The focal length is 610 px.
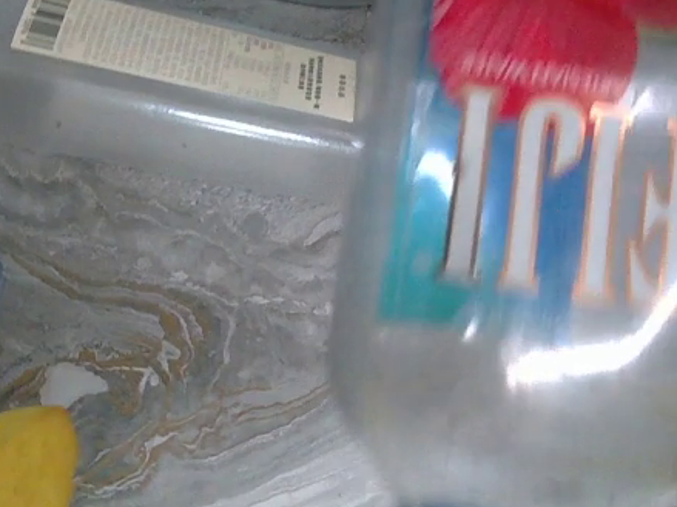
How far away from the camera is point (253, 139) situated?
232 millimetres

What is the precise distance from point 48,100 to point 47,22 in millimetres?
28

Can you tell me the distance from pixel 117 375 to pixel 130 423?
18mm

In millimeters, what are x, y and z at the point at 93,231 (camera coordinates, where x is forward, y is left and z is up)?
(250, 99, 9)

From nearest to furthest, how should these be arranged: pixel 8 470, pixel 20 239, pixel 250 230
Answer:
pixel 8 470, pixel 20 239, pixel 250 230

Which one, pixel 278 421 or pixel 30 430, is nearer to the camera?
pixel 30 430

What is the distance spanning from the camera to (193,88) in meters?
0.223

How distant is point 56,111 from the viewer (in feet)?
0.726

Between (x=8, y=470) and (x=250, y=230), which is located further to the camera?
(x=250, y=230)

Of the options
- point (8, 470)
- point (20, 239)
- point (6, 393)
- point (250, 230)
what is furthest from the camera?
point (250, 230)

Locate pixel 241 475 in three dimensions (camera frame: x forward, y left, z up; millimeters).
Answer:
(227, 35, -80)

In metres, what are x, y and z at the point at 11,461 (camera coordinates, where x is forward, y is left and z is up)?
(0.084, 0.043, -0.027)

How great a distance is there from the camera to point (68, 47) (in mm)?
215

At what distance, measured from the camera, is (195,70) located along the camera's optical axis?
226mm

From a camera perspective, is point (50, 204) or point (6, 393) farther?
point (50, 204)

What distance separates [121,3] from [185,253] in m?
0.102

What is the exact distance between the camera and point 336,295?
268 mm

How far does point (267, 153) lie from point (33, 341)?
0.110 metres

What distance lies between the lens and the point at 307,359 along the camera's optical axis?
25.2 centimetres

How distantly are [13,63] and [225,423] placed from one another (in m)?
0.149

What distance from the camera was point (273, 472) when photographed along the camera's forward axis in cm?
23.1

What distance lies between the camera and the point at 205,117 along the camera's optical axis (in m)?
0.224

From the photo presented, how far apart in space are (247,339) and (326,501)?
0.068 metres
